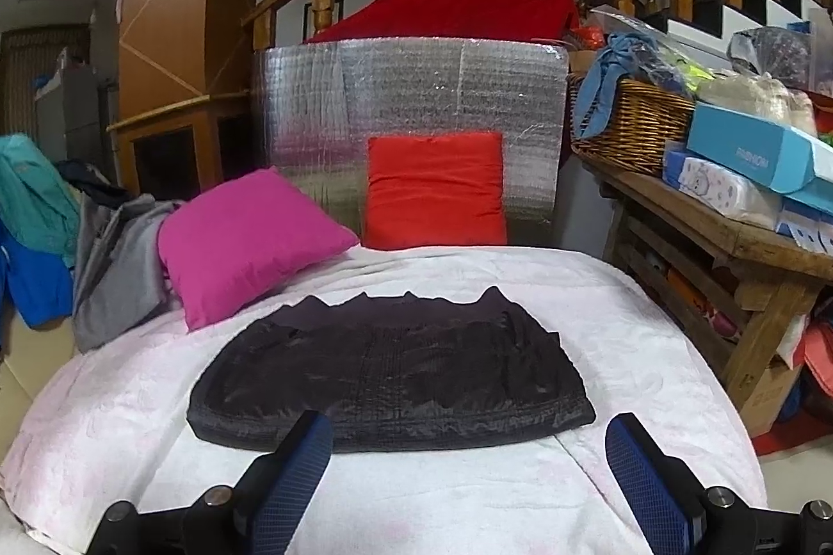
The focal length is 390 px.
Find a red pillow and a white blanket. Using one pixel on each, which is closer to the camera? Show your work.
Red pillow: at (435, 190), depth ≈ 109.5 cm
White blanket: at (520, 522), depth ≈ 38.0 cm
Compare the depths: 38.0 < 109.5
Closer: white blanket
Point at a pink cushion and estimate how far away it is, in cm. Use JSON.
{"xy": [253, 231], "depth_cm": 72.2}
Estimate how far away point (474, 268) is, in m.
0.909
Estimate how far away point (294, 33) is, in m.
2.922
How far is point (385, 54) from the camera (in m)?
1.007
